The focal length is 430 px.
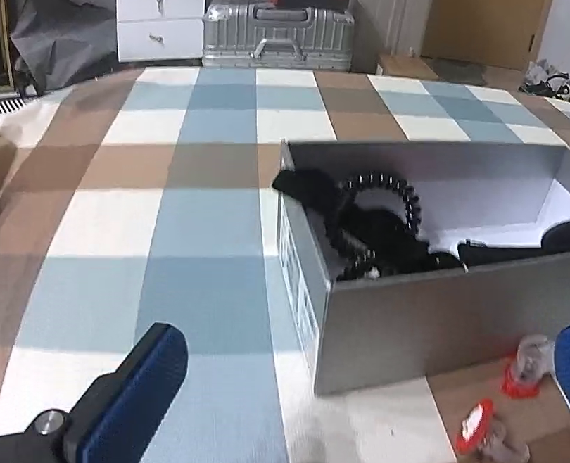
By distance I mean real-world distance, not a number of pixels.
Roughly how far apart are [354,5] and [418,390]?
4.894ft

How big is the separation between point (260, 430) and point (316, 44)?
1284 millimetres

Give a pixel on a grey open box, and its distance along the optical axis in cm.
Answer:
(483, 311), 15.0 cm

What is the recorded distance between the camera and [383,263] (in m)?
0.177

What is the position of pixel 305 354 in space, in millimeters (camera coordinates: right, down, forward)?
(7, 50, 171)

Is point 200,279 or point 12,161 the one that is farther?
point 12,161

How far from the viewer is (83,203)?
259 millimetres

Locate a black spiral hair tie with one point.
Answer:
(381,195)

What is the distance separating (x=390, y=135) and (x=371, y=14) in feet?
4.100

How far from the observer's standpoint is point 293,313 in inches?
7.89

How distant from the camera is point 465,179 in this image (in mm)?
227

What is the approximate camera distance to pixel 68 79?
1.472 metres

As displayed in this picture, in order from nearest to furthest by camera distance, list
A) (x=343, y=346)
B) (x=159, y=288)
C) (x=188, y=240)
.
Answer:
1. (x=343, y=346)
2. (x=159, y=288)
3. (x=188, y=240)

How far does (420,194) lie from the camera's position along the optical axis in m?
0.229

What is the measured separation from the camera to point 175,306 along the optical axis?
20.2 centimetres

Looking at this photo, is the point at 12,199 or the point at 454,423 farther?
the point at 12,199

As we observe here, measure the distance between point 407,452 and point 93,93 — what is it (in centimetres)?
39.8

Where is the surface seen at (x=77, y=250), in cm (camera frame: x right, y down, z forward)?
(-11.9, 1.2, 22.6)

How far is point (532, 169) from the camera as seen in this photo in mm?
229

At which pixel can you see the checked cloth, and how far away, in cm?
(201,290), 21.1 cm
